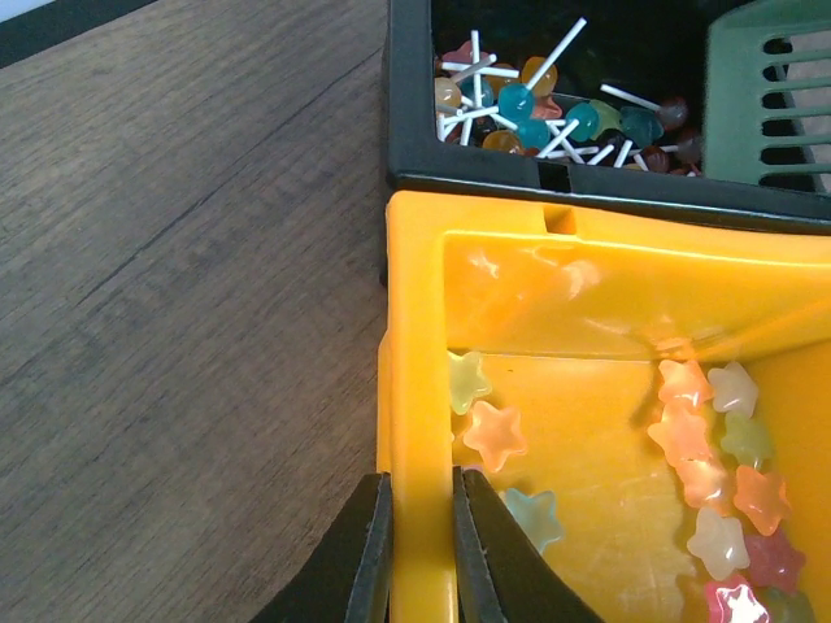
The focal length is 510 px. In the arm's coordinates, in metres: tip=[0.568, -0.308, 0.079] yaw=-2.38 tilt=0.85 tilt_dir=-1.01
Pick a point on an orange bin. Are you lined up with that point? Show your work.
Orange bin: pixel (573, 297)
Going straight down, the gripper lands at: (424, 501)
Error right in the picture ≈ 0.040 m
Error up in the picture ≈ 0.048 m
Picture right, in the arm's axes = (cos(yaw), sin(yaw)) = (cos(-2.38), sin(-2.38)) = (-0.724, -0.690)
Picture up, in the arm's axes = (-sin(yaw), cos(yaw)) = (0.690, -0.724)
Move = error right * picture right + error up * picture up = 0.040 * (-0.724, -0.690) + 0.048 * (0.690, -0.724) = (0.004, -0.062) m
New position = tip + move = (0.568, -0.308) + (0.004, -0.062) = (0.572, -0.370) m
Distance to move = sqrt(0.004^2 + (-0.062)^2) = 0.062 m
Lined up (within 0.02 m)? 0.062 >= 0.02, so no
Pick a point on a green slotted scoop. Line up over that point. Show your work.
Green slotted scoop: pixel (740, 155)
Going straight down, the gripper lands at: (424, 501)
Error right in the picture ≈ 0.111 m
Error up in the picture ≈ 0.108 m
Picture right, in the arm's axes = (cos(yaw), sin(yaw)) = (cos(-2.38), sin(-2.38)) = (-0.724, -0.690)
Picture up, in the arm's axes = (-sin(yaw), cos(yaw)) = (0.690, -0.724)
Move = error right * picture right + error up * picture up = 0.111 * (-0.724, -0.690) + 0.108 * (0.690, -0.724) = (-0.006, -0.155) m
New position = tip + move = (0.568, -0.308) + (-0.006, -0.155) = (0.562, -0.463) m
Distance to move = sqrt((-0.006)^2 + (-0.155)^2) = 0.155 m
Already lined up (within 0.02 m)? 0.155 >= 0.02, so no
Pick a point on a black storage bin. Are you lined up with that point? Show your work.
Black storage bin: pixel (644, 46)
Going straight down, the gripper lands at: (424, 501)
Error right in the picture ≈ 0.096 m
Error up in the picture ≈ 0.170 m
Picture right, in the arm's axes = (cos(yaw), sin(yaw)) = (cos(-2.38), sin(-2.38)) = (-0.724, -0.690)
Picture up, in the arm's axes = (-sin(yaw), cos(yaw)) = (0.690, -0.724)
Move = error right * picture right + error up * picture up = 0.096 * (-0.724, -0.690) + 0.170 * (0.690, -0.724) = (0.048, -0.189) m
New position = tip + move = (0.568, -0.308) + (0.048, -0.189) = (0.616, -0.497) m
Distance to move = sqrt(0.048^2 + (-0.189)^2) = 0.195 m
Lined up (within 0.02 m)? 0.195 >= 0.02, so no
